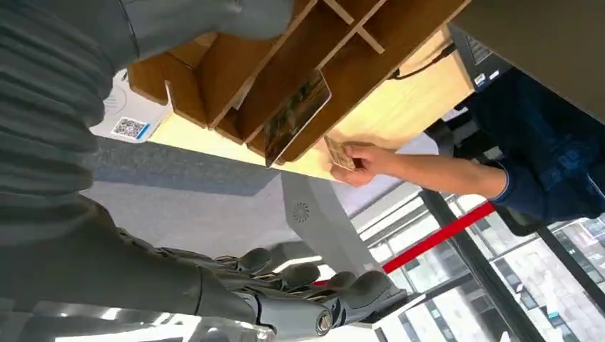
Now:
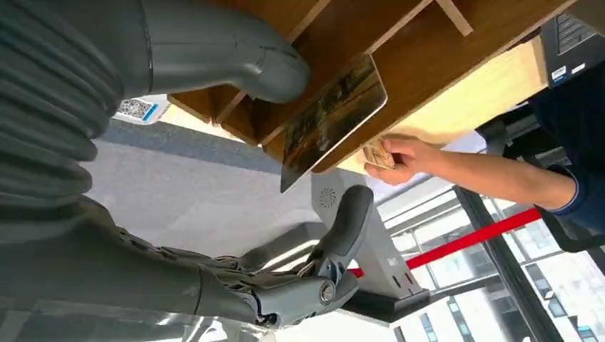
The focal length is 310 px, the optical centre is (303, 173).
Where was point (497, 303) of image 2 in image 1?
[475, 303]
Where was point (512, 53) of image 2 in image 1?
[439, 65]
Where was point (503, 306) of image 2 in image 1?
[480, 305]
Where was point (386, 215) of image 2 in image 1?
[360, 227]
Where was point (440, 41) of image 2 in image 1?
[366, 58]
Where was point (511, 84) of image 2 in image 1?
[445, 91]
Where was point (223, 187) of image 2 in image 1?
[196, 214]
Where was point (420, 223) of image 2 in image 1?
[393, 232]
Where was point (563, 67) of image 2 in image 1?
[482, 74]
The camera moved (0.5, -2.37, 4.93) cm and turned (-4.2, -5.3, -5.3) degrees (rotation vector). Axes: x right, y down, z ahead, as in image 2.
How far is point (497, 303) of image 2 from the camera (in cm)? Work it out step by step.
Match in image 1: (475, 303)
Lens distortion: small
Corrected for the turn = (475, 303) rotated by (4.2, 5.3, 5.3) degrees = (496, 300)
Disparity in y = 300 - 303 = -3 px, too small to triangulate
Depth ~ 299.9 cm
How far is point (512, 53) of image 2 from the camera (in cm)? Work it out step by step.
Match in image 1: (439, 65)
Lens distortion: small
Corrected for the turn = (439, 65) rotated by (4.2, 5.3, 5.3) degrees = (491, 48)
Disparity in x = 491 - 512 = -21 px
Pixels from centre = 491 - 303 = 188 px
Depth = (focal length * move right - pixels from centre * move ahead) / disparity = (310 * 0.5 - 188 * 4.93) / (-21) = (155 - 926.84) / (-21) = -771.84 / (-21) = 36.8 cm
